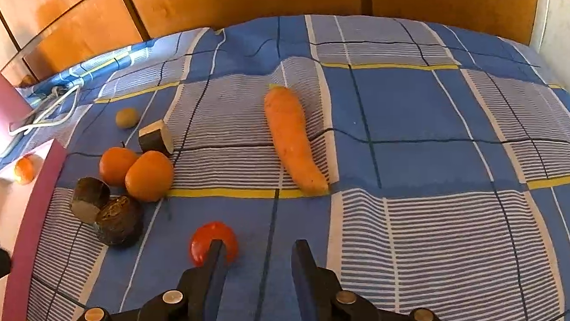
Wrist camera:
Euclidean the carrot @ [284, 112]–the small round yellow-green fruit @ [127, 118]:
0.19m
